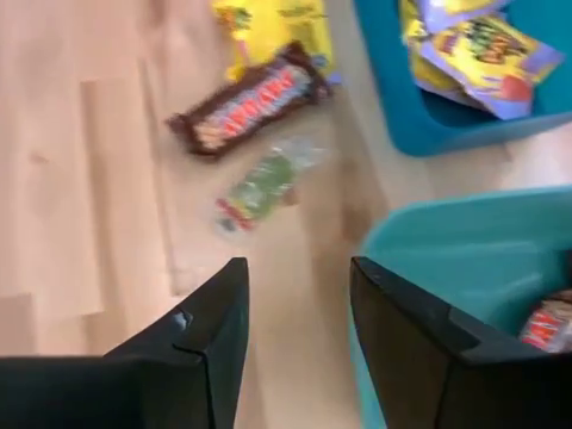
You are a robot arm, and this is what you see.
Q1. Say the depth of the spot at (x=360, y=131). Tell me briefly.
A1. Close to 26.2 cm.

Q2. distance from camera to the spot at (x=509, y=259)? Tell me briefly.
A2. It's roughly 24.6 cm from the lens.

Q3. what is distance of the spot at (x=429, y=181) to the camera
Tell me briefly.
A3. About 25.7 cm.

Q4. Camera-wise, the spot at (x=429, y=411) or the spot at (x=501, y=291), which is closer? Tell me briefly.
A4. Pretty sure it's the spot at (x=429, y=411).

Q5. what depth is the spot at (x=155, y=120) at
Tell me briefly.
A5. The depth is 25.8 cm.

